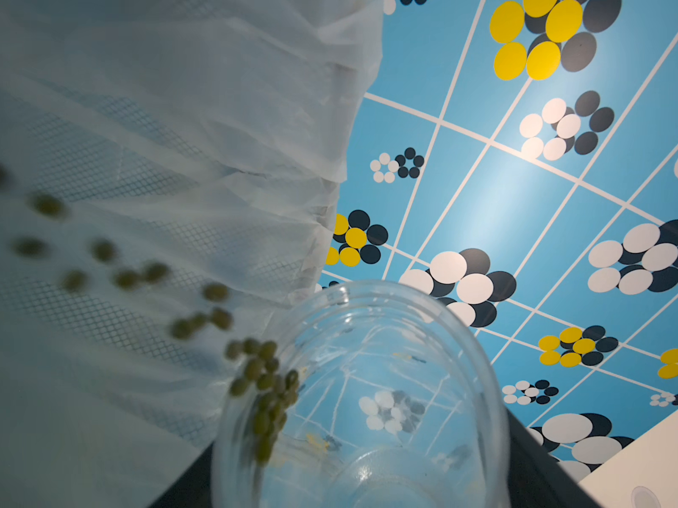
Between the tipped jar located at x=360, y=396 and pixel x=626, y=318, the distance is 0.528 m.
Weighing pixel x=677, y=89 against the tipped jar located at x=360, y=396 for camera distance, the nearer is the tipped jar located at x=360, y=396.
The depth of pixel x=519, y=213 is 0.355 m.
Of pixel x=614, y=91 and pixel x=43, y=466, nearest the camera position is pixel x=43, y=466.
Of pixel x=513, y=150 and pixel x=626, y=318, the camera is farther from pixel x=626, y=318.
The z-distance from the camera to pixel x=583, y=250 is 0.357 m.
